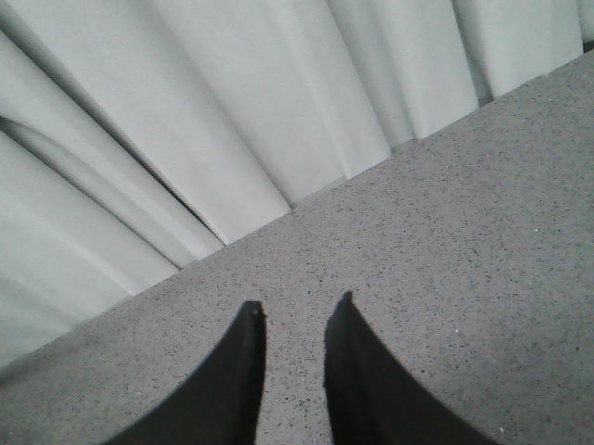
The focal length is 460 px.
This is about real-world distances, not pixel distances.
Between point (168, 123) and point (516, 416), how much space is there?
0.42m

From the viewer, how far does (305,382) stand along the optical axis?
0.47 meters

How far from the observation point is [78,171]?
19.59 inches

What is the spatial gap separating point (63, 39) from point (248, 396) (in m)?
0.41

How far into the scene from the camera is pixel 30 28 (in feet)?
1.26

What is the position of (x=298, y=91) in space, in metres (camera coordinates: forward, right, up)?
(0.514, 0.001, 0.127)

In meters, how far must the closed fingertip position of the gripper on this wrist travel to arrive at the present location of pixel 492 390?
0.36

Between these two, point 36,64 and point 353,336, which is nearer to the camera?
point 353,336

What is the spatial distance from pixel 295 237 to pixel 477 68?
12.70 inches

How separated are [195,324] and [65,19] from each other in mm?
363

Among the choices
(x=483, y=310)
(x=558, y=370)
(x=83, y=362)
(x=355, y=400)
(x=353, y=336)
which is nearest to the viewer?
(x=355, y=400)

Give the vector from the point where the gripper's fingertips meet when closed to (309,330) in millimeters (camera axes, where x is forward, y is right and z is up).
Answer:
(391, 14, -107)

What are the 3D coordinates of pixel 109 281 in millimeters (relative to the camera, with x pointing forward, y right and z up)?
(609, -249, -102)

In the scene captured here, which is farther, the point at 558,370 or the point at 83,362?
the point at 83,362

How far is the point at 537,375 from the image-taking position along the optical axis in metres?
0.40

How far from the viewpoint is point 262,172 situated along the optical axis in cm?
58.5

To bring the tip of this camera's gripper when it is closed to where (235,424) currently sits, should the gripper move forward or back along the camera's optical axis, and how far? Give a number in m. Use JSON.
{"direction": "back", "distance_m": 0.050}

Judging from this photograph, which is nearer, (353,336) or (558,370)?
(353,336)

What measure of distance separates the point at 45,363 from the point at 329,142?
0.48 m

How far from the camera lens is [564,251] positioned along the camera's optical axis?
460 mm

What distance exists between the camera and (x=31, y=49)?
0.41m

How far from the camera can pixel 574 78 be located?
59.2 cm

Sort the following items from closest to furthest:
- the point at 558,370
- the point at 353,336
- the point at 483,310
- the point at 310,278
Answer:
the point at 353,336 < the point at 558,370 < the point at 483,310 < the point at 310,278

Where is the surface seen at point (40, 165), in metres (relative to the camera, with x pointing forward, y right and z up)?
(0.473, -0.264, 0.040)

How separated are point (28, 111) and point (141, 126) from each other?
99 mm

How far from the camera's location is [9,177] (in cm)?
46.6

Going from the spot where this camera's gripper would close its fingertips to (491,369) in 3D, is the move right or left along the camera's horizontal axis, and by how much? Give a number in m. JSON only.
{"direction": "right", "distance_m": 0.176}
